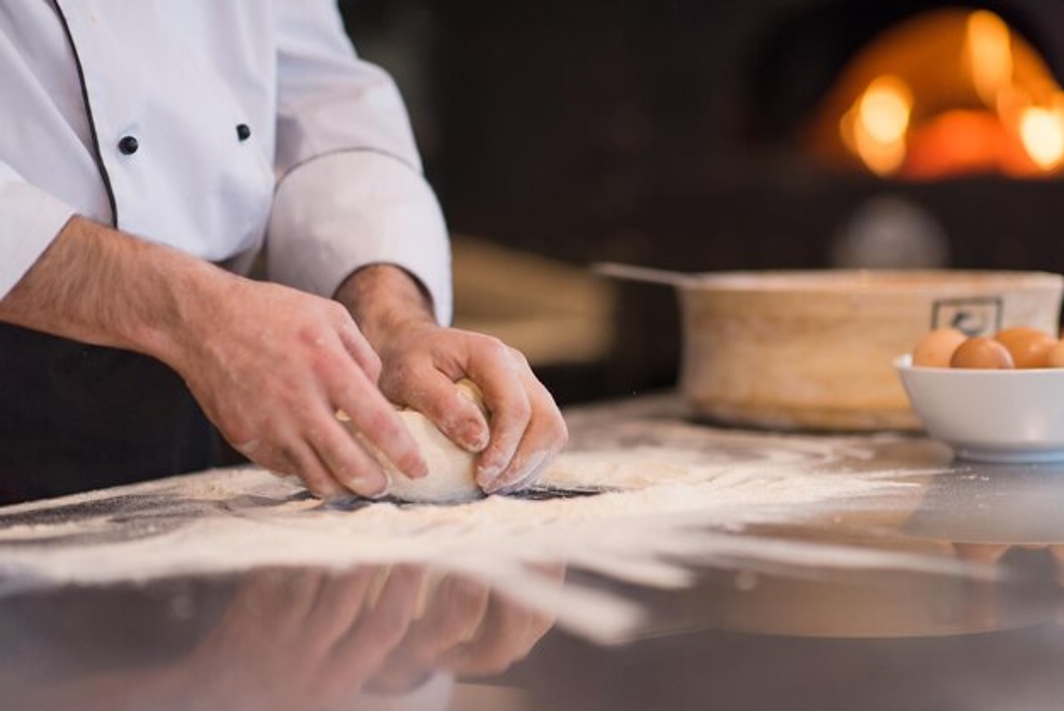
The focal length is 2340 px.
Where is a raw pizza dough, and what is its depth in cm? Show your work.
Location: (437, 458)
Opposite edges: (420, 502), (468, 380)
Size in the image = sqrt((468 - 420)^2 + (502 - 380)^2) = 131 px
Real size: about 8.0 cm
Depth = focal length * real size / size in the image = 2340 * 8.0 / 131 = 142.9 cm
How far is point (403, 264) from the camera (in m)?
1.67
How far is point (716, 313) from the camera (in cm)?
190.5
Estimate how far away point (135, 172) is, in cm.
159.2
